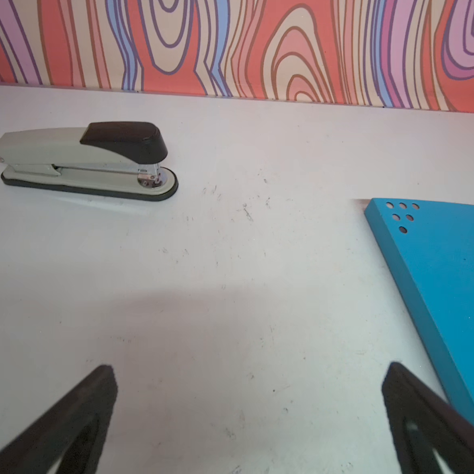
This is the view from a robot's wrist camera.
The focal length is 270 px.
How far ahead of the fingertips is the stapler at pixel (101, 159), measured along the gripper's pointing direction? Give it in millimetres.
176 mm
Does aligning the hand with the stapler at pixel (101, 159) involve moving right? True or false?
false
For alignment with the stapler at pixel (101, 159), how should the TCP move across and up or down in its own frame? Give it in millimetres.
left: 121 mm and up: 33 mm
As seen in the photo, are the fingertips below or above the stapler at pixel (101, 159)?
below
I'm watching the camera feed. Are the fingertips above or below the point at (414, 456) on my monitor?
above
